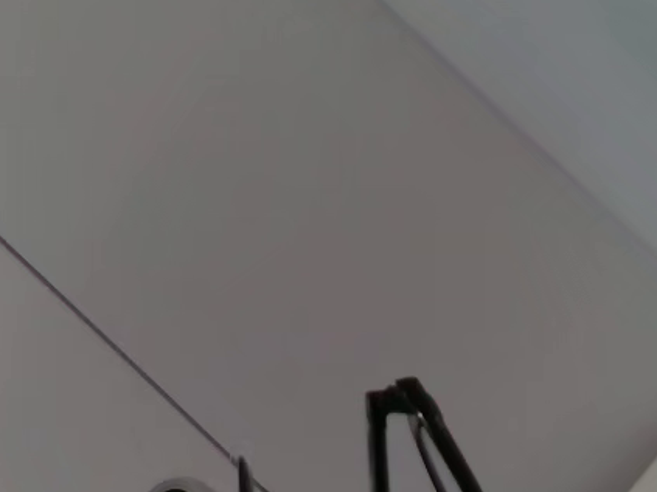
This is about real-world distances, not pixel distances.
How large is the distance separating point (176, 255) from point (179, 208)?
0.042m

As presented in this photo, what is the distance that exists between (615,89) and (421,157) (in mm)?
202

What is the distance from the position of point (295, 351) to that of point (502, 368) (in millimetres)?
184

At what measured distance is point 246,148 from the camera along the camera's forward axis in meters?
0.837

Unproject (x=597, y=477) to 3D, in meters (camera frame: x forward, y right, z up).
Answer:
(0.843, 0.236, -0.203)

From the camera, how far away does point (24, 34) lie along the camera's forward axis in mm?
835

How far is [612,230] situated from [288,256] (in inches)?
11.28

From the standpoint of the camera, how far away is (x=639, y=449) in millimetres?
839

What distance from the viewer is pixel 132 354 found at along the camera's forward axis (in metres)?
0.852

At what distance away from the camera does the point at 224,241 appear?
33.18 inches

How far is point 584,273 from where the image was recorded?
83.5cm

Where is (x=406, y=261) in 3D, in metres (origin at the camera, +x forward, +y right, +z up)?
(0.839, 0.069, -0.014)

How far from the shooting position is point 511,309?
0.839 metres

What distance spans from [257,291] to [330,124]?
0.534 ft

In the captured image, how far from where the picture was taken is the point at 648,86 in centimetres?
64.6

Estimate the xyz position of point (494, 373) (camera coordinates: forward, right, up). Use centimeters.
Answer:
(84.2, 14.7, -11.3)

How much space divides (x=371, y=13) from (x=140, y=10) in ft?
0.674

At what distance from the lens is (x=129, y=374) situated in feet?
2.795
